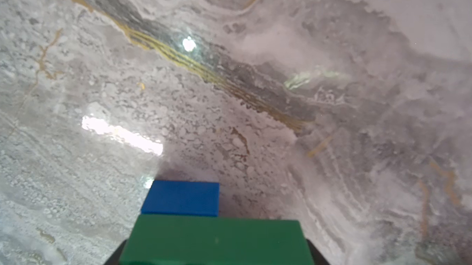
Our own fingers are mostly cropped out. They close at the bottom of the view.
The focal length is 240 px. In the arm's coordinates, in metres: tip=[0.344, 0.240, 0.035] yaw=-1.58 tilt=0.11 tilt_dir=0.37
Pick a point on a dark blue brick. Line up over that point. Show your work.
Dark blue brick: at (181, 202)
Going straight down, the gripper lands at: (214, 253)
Gap right in the picture: about -0.015 m
Gap up in the picture: about 0.015 m
Picture right, in the arm's axes = (cos(yaw), sin(yaw)) = (cos(-1.58), sin(-1.58)) = (-0.009, -1.000)
Picture up, in the arm's axes = (-sin(yaw), cos(yaw)) = (1.000, -0.009)
Move = gap right * picture right + gap up * picture up = -0.015 * (-0.009, -1.000) + 0.015 * (1.000, -0.009) = (0.015, 0.015) m
Target = tip + move = (0.344, 0.240) + (0.015, 0.015) = (0.359, 0.255) m
Distance to move = sqrt(0.015^2 + 0.015^2) = 0.021 m
Lined up before the move (within 0.02 m)? 0.021 >= 0.02, so no
